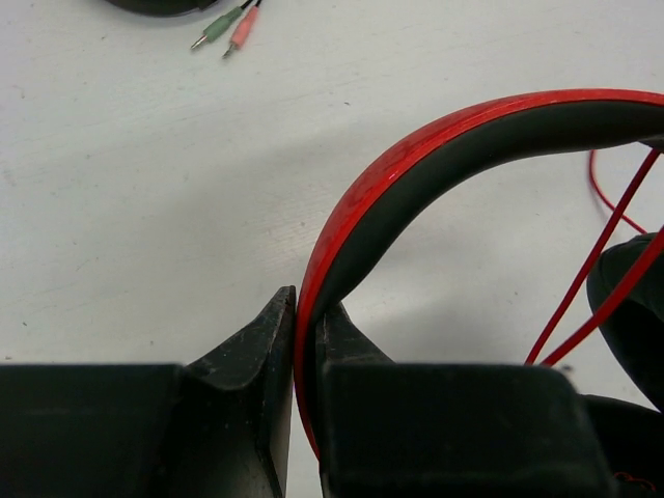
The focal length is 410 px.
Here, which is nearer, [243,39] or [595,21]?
[243,39]

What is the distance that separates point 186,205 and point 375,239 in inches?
8.40

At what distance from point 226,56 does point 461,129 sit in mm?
249

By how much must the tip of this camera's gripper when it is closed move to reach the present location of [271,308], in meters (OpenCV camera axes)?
(-0.010, 0.000, -0.030)

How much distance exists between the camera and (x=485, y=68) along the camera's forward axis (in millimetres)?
310

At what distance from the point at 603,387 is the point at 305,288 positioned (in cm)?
29.4

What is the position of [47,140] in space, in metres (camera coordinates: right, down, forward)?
(-0.195, -0.079, 0.283)

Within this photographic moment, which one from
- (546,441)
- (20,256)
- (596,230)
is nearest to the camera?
(546,441)

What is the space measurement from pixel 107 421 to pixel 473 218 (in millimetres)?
300

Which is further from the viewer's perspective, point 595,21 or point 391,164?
point 595,21

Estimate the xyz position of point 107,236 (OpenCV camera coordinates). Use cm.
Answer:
(-15.1, -1.2, 28.1)

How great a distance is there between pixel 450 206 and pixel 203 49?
215 millimetres

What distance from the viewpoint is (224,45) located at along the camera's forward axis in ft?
0.97

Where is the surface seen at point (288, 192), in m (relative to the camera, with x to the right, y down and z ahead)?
(-0.025, -0.043, 0.292)

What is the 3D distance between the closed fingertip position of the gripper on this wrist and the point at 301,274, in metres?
0.14

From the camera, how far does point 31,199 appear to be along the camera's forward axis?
27.9 cm

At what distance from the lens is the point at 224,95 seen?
0.966 ft

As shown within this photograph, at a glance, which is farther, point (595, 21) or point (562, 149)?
point (595, 21)

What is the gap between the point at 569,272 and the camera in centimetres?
30.2

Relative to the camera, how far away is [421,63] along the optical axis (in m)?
0.31

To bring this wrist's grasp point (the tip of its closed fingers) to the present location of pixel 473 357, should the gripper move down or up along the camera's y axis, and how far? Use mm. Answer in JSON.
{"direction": "down", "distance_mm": 59}

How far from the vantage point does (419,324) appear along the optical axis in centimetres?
29.2

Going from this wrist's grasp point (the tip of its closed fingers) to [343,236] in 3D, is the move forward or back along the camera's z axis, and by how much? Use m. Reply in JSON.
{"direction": "back", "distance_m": 0.044}

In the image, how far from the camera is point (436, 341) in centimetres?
29.2

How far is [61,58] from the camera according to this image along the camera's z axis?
0.29m

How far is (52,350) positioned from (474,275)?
0.982ft

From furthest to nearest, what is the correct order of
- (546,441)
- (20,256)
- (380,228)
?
1. (20,256)
2. (380,228)
3. (546,441)
